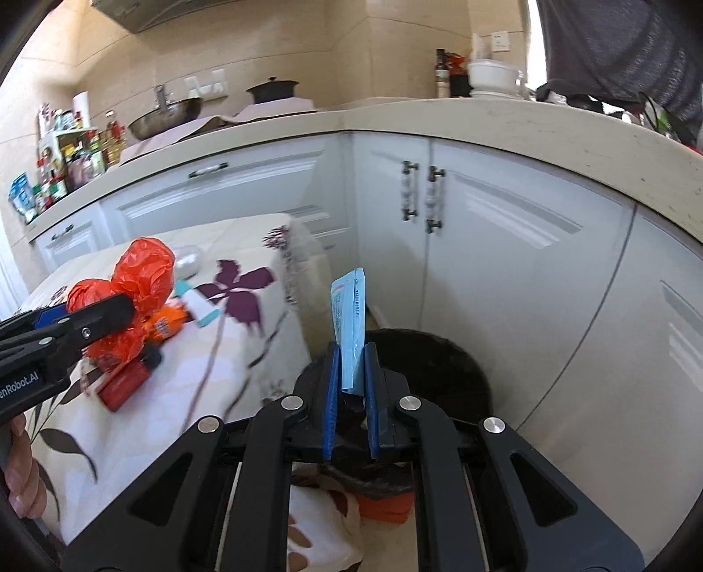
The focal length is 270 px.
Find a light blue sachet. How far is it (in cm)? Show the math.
Position in the image: (349, 317)
Endpoints: (334, 332), (365, 331)
Apparent size = √((365 − 334)² + (332 − 331)²) = 31 px
Physical size ≈ 1.6 cm
Depth = focal length × physical size / apparent size = 270 × 1.6 / 31 = 13.9 cm
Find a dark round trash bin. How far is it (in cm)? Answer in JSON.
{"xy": [439, 365], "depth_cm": 42.3}
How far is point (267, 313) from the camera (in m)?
0.26
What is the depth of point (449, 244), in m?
0.44
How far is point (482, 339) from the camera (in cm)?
40.8
